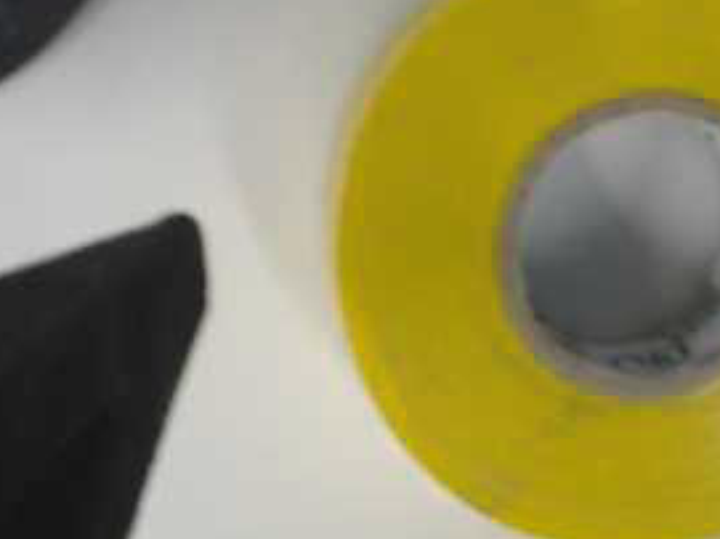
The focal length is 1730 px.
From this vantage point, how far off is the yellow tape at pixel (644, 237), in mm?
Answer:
I'd say 213mm.
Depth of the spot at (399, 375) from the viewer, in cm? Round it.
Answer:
I'd say 20cm.
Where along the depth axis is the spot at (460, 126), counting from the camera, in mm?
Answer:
198mm or so.
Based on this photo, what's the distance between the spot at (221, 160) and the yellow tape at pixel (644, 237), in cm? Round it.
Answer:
roughly 5cm
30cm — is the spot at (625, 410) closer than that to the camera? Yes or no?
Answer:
Yes.
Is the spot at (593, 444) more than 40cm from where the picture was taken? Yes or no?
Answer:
No.
